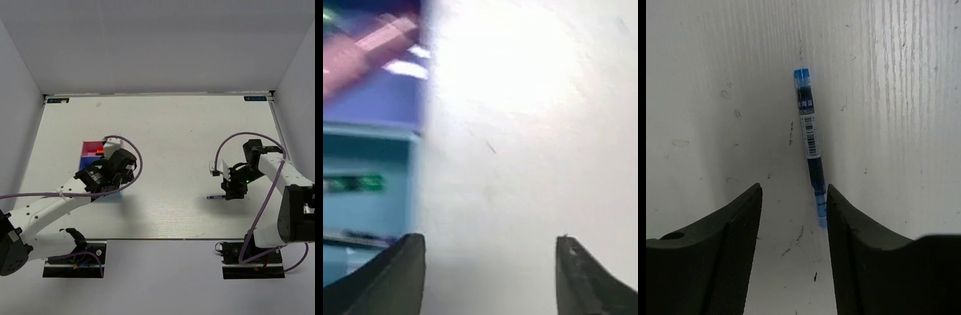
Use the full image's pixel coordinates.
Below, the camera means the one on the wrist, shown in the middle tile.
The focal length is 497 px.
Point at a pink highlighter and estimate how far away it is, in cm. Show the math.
Location: (339, 72)
Edge pixels: (331, 35), (357, 82)
Apparent size = √((357 - 331)² + (82 - 35)²) = 54 px
Actual size ≈ 2.6 cm
Distance = focal length × actual size / apparent size = 497 × 2.6 / 54 = 23.9 cm
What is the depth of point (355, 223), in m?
0.26
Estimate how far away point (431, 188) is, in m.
0.27
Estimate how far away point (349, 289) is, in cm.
9.9
